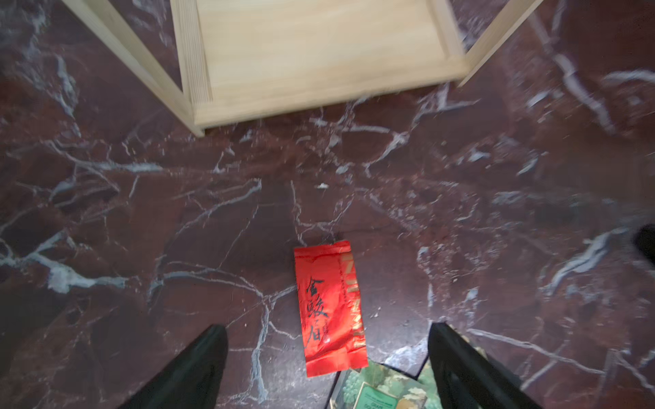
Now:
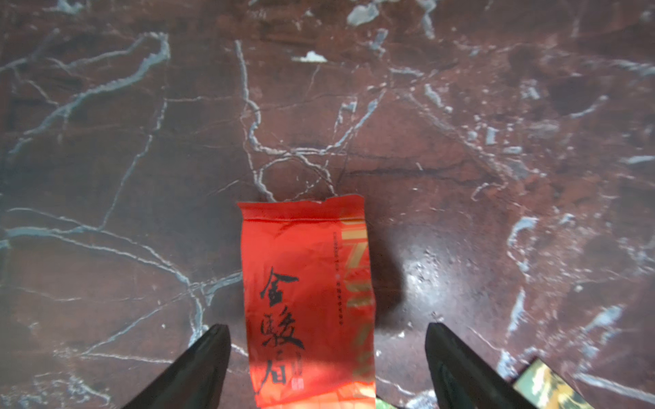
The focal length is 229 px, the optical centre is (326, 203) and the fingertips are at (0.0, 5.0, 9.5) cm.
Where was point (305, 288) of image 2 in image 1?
[327, 285]
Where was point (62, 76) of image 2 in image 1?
[210, 197]
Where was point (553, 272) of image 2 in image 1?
[441, 273]
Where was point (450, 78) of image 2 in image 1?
[379, 191]
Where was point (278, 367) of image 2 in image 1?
[316, 329]
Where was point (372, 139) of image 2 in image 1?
[350, 217]
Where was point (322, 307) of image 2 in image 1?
[335, 294]
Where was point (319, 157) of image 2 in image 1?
[327, 226]
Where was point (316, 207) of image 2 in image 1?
[329, 247]
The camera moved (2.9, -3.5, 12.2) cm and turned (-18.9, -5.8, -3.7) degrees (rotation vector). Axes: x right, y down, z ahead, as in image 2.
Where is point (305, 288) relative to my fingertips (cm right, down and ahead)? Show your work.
Match in image 1: (327, 285)
Lens distortion: small
With the camera's turn undone = (327, 285) rotated by (18.9, 5.8, 3.7) degrees = (347, 207)
Disparity in y = 207 - 288 = -81 px
Pixels from centre = 207 - 203 = 4 px
Depth = (focal length * move down - pixels from centre * move ahead) / disparity = (229 * (-3.5) - 4 * 12.2) / (-81) = (-801.5 - 48.8) / (-81) = -850.3 / (-81) = 10.5 cm
Right of the camera: about -1.0 cm
Down from the camera: about 3.6 cm
From the fingertips = (right, down, depth) - fingertips = (-1.0, 3.6, 10.5) - (0.0, 5.0, 9.5) = (-1.0, -1.4, 1.0) cm
Between the fingers? no
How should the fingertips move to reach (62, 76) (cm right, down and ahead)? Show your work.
Match in image 1: (210, 197)
Lens distortion: small
With the camera's turn undone = (210, 197) rotated by (18.9, 5.8, 3.7) degrees = (234, 113)
Disparity in x = 234 - 62 = 172 px
Pixels from centre = 234 - 326 = -92 px
Depth = (focal length * move right - pixels from centre * move ahead) / disparity = (229 * 2.9 - (-92) * 12.2) / 172 = (664.1 - (-1122.4)) / 172 = 1786.5 / 172 = 10.4 cm
Right of the camera: about -12.0 cm
Down from the camera: about -5.5 cm
From the fingertips = (right, down, depth) - fingertips = (-12.0, -5.5, 10.4) - (0.0, 5.0, 9.5) = (-12.0, -10.5, 0.9) cm
Between the fingers? no
